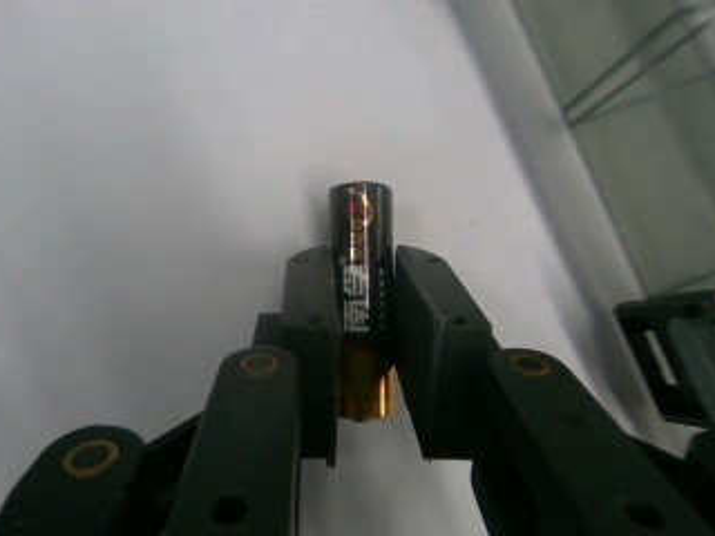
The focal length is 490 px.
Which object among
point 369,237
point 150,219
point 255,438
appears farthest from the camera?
point 150,219

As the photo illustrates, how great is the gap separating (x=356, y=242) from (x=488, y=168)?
5.0 cm

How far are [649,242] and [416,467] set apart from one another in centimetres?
7.2

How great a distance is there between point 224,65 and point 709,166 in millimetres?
106

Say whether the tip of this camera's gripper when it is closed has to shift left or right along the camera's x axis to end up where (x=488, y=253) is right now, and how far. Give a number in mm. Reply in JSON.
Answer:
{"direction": "right", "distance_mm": 33}

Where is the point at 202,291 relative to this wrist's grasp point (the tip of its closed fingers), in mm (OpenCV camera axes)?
(-37, -1, 1)

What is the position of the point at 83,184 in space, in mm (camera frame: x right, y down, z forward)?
(-68, -21, 114)

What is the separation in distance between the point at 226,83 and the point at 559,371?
0.101 m

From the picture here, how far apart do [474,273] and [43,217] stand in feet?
0.349

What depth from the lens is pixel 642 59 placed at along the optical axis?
3.64 inches

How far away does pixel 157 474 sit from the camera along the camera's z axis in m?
0.063

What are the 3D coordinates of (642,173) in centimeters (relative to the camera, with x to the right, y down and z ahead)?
(5.8, -2.0, 10.5)

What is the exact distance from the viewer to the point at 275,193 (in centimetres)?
11.9

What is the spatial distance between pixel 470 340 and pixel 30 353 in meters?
0.101

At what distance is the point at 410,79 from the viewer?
126 mm

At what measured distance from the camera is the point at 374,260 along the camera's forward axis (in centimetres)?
9.3

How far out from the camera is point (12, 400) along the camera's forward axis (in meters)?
0.107

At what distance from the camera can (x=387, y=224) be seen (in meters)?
0.095

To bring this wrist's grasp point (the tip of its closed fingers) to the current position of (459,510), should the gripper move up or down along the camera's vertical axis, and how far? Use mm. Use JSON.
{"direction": "down", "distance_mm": 49}

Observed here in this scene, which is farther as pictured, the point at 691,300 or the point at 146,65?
the point at 146,65

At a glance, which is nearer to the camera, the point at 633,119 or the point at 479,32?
the point at 633,119

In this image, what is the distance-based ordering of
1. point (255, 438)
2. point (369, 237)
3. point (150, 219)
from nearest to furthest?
1. point (255, 438)
2. point (369, 237)
3. point (150, 219)

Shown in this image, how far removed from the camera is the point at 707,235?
0.309 ft

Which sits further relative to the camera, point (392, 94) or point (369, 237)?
point (392, 94)

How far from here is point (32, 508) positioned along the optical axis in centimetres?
4.8

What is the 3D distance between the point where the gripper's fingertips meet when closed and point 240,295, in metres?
0.028

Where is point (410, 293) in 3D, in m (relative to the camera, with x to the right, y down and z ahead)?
(0.009, 0.005, 0.087)
